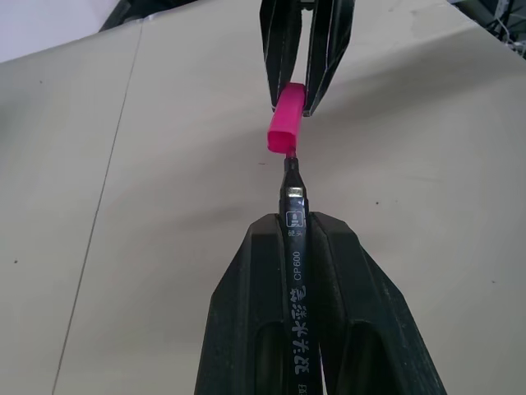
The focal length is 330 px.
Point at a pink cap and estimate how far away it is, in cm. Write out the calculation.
Pixel: (282, 137)
Opposite edges: (273, 115), (300, 120)
Apparent size = √((300 - 273)² + (120 - 115)²) = 27 px
True size ≈ 1.0 cm
Depth = focal length × true size / apparent size = 330 × 1.0 / 27 = 12.2 cm
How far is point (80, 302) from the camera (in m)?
0.248
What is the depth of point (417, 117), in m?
0.264
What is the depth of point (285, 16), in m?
0.136
